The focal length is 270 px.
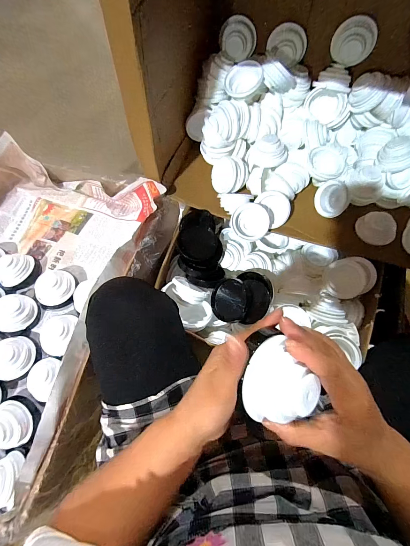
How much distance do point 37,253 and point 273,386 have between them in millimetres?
626

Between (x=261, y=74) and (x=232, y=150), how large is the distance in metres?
0.154

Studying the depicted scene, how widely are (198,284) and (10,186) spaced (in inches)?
22.10

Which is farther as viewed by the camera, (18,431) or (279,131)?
(279,131)

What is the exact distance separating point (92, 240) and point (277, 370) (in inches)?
22.39

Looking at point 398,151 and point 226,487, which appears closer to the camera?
point 226,487

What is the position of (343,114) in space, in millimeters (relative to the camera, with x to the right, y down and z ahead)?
(316, -362, 619)

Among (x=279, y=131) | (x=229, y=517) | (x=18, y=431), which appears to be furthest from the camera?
(x=279, y=131)

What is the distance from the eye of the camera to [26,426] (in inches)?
19.15

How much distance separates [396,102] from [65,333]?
81.0 cm

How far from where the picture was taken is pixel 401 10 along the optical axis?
530 millimetres

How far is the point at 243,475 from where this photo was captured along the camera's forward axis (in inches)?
13.35

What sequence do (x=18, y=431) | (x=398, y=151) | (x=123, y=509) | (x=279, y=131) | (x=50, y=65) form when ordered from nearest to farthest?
(x=123, y=509) < (x=18, y=431) < (x=398, y=151) < (x=279, y=131) < (x=50, y=65)

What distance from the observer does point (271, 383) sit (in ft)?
0.836

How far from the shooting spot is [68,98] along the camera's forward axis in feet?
4.298

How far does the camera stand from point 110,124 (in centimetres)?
123.6

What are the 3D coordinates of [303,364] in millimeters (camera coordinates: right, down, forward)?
(87, 81, 241)

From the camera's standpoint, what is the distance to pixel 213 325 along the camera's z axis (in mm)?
587

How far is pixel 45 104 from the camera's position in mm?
1290

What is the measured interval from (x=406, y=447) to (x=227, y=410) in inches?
7.54

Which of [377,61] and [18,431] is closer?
[18,431]

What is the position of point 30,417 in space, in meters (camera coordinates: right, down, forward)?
(-0.317, 0.264, 0.494)

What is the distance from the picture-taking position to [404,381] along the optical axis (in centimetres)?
61.0
